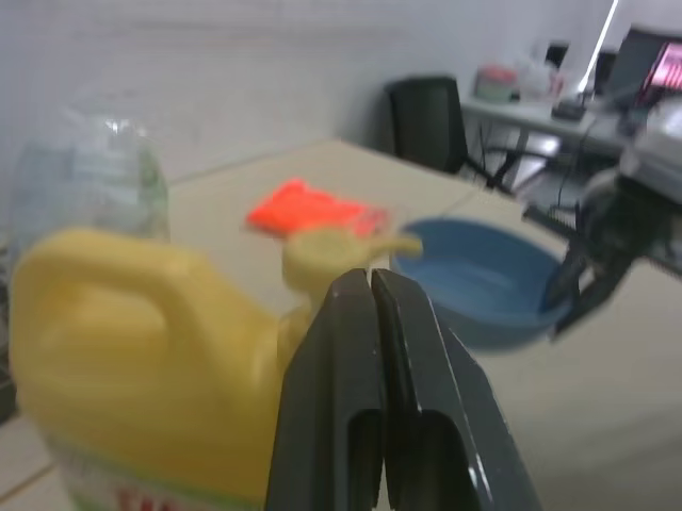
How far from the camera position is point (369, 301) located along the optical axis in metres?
0.074

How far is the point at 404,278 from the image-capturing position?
83 mm

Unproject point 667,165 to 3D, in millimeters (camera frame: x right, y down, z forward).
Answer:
(180, -50, 227)

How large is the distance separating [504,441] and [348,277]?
39 mm

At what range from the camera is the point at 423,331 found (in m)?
0.068

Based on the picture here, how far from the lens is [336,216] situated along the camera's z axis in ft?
2.065

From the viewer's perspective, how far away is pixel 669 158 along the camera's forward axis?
225 mm

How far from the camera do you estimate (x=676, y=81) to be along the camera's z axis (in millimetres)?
1058

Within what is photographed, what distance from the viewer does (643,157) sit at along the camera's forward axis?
23.6 centimetres

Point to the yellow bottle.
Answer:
(127, 350)

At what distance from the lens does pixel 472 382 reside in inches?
2.51

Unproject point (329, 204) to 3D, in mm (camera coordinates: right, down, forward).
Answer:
(-14, -80, 660)
